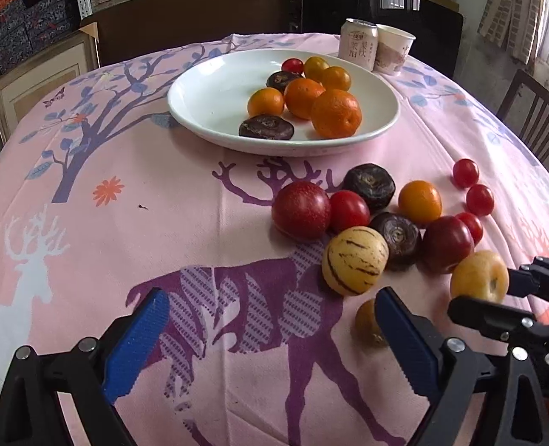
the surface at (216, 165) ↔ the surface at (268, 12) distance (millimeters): 1036
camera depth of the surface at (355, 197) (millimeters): 168
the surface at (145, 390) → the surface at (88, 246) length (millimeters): 117
